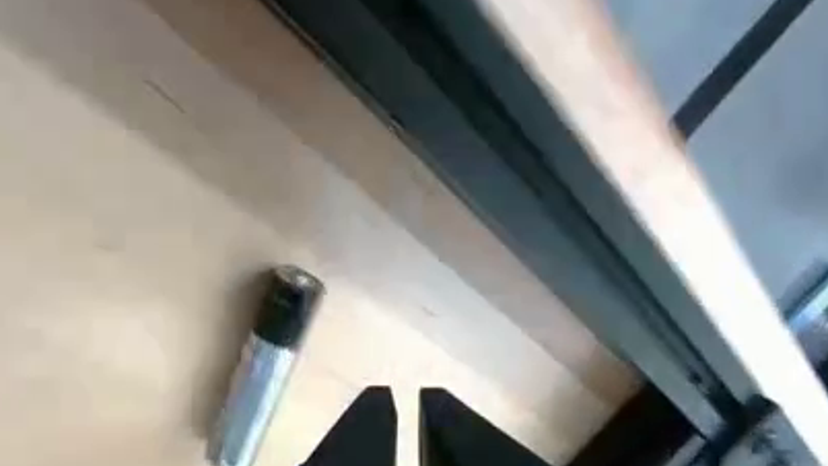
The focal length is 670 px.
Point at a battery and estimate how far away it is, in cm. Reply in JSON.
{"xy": [295, 293], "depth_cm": 12.6}
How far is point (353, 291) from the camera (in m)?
0.14
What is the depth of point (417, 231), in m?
0.13
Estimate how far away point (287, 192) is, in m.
0.12
